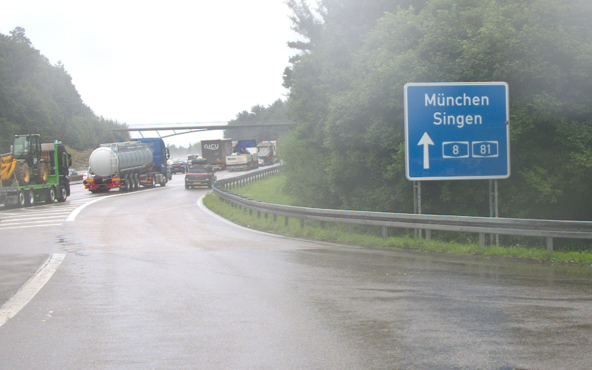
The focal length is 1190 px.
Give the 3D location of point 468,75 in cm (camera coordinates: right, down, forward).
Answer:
(467, -295, 3223)

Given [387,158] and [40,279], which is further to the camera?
[387,158]

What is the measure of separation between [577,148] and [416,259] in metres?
8.02

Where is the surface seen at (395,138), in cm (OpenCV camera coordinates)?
(278, -129, 3334)

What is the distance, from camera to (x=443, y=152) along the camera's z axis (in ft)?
91.7

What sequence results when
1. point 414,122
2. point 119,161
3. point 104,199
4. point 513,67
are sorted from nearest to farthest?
point 513,67, point 414,122, point 104,199, point 119,161

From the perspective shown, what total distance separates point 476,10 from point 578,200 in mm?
6301

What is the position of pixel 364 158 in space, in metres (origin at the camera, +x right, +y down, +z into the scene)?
(2.01, -0.78, 34.69)

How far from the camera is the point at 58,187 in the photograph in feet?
202

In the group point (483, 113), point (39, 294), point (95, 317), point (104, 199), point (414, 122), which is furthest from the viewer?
point (104, 199)

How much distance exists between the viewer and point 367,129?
114 feet

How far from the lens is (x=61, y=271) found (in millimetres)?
19170

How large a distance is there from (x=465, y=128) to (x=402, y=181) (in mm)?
6789

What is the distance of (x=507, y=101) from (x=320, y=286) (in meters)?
12.5

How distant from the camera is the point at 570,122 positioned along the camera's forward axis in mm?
32308

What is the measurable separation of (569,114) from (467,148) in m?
5.24

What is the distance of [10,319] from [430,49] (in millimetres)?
22300

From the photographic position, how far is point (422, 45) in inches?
1341

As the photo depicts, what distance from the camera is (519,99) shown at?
31.9 metres

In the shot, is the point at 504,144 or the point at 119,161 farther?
the point at 119,161

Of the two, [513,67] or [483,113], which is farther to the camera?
[513,67]

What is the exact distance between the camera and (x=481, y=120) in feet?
92.2

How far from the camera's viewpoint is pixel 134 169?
79354 mm
